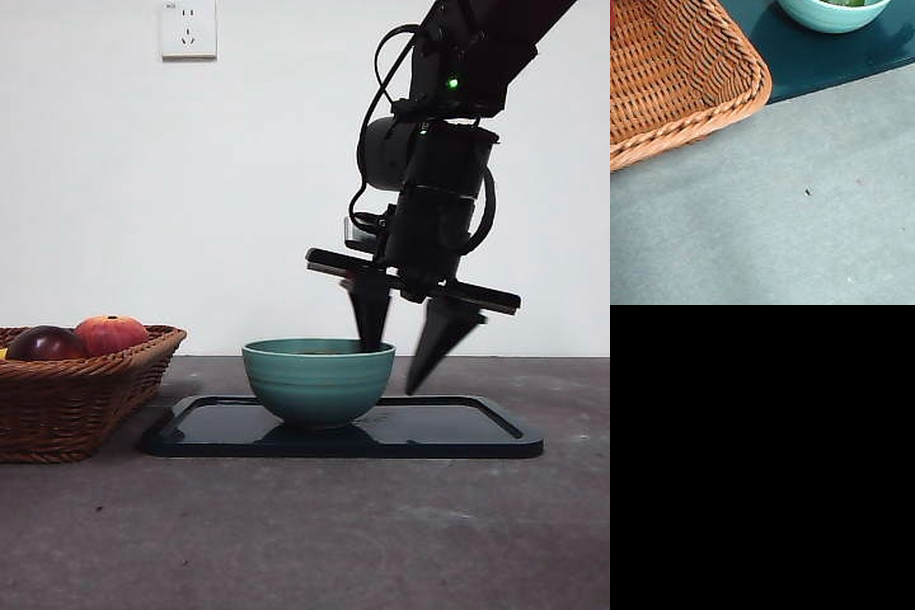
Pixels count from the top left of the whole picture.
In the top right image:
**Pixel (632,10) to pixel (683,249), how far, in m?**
0.215 m.

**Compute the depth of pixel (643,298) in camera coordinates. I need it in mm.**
369 mm.

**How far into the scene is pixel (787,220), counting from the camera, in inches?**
16.3 in.

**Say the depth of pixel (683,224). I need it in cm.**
39.9 cm.

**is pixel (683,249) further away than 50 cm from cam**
No.

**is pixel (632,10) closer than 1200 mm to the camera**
Yes.

